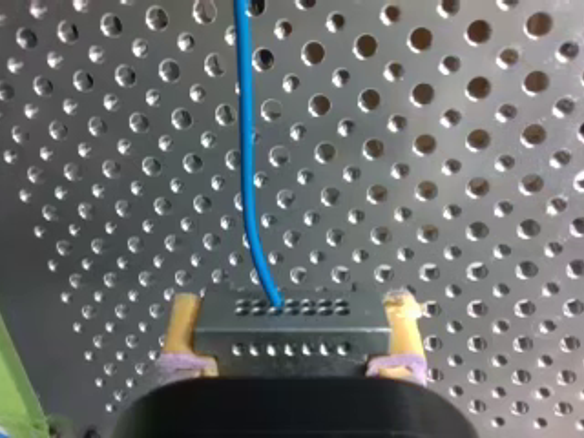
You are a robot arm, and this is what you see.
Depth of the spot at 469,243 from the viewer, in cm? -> 23.8cm
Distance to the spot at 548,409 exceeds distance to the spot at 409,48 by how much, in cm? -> 6.3cm
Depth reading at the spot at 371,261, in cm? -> 25.1cm
